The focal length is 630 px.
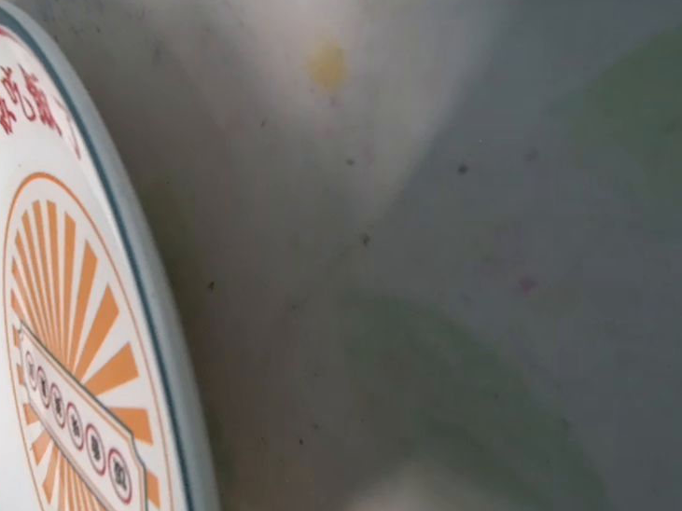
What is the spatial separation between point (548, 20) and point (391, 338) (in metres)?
0.047

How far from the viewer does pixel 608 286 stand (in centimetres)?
8.2

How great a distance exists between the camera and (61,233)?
13.9cm

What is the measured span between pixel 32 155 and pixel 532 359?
0.113m

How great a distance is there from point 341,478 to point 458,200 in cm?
5.3

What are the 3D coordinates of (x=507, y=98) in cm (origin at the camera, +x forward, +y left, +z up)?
(8.4, -1.9, 1.8)

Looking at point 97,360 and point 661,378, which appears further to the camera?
point 97,360

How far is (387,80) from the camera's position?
9.2cm

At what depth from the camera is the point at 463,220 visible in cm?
9.0

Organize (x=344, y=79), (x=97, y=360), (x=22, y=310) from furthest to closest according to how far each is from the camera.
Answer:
1. (x=22, y=310)
2. (x=97, y=360)
3. (x=344, y=79)

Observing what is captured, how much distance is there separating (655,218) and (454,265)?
0.024 m

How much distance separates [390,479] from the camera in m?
0.108

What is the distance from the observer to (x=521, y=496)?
94 millimetres

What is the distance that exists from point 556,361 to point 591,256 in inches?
0.54

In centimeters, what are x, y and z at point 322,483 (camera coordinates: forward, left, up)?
(11.8, 0.4, -3.9)

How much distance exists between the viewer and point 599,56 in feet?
0.251

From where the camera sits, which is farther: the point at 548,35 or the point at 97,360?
the point at 97,360

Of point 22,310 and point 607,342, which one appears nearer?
point 607,342

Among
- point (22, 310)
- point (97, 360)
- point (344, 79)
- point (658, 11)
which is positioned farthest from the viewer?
point (22, 310)

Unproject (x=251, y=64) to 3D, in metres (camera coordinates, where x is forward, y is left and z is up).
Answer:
(0.107, 0.016, 0.030)

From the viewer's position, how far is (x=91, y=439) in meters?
0.146

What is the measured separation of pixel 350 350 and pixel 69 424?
9.1 centimetres

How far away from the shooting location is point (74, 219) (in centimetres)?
13.2
